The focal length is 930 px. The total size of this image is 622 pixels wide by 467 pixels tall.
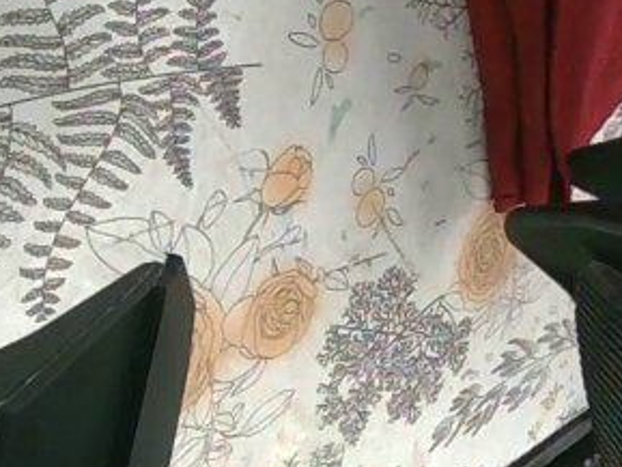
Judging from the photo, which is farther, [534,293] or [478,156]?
[534,293]

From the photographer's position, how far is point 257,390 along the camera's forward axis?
0.266 meters

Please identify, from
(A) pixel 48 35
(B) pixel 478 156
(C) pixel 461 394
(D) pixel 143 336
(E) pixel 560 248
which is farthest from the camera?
(C) pixel 461 394

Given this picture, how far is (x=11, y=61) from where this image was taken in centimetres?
18.3

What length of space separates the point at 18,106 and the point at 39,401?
0.108 m

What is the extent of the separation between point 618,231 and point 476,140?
0.071 m

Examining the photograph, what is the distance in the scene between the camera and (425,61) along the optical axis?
27.6cm

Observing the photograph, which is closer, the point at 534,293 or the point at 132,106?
the point at 132,106

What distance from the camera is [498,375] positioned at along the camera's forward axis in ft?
1.216

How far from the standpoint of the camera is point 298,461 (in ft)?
0.955

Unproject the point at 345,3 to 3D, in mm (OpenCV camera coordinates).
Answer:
(10, -62, 244)

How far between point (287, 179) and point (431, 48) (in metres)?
0.065

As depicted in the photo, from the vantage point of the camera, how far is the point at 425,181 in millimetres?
294

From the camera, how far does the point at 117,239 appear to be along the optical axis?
8.46 inches

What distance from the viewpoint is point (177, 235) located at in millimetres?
227

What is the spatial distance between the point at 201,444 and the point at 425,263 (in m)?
0.097

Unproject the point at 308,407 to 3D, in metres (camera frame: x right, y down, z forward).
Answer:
(0.000, 0.052, 0.287)

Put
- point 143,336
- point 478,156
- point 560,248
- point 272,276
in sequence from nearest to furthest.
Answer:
point 143,336
point 272,276
point 560,248
point 478,156

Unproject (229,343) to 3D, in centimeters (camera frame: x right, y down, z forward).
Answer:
(-2.1, 2.9, 25.2)

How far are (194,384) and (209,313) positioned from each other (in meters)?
0.019

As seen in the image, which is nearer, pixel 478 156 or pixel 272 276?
pixel 272 276

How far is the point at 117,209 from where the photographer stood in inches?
8.36

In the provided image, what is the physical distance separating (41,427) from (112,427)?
23 millimetres
